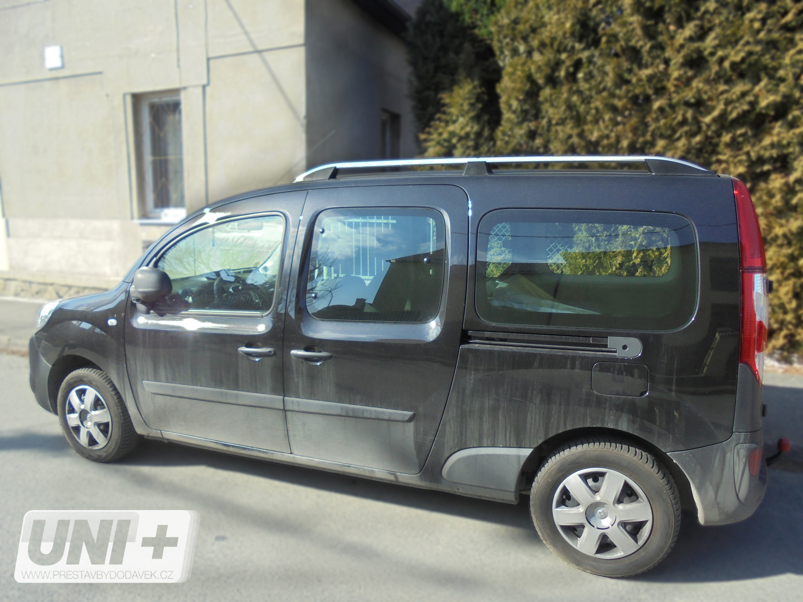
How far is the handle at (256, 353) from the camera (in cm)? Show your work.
Edges: (238, 351), (275, 353)
True size: about 19.7 cm
Size in pixels = sqrt((275 - 238)^2 + (353 - 351)^2) = 37 px
Focal length: about 600 px
Distance = focal length * true size / size in pixels = 600 * 19.7 / 37 = 319.5 cm
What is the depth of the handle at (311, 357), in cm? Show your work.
Edges: (290, 354), (332, 357)
True size: about 21.4 cm
Size in pixels = sqrt((332 - 290)^2 + (357 - 354)^2) = 42 px
Distance = focal length * true size / size in pixels = 600 * 21.4 / 42 = 305.7 cm
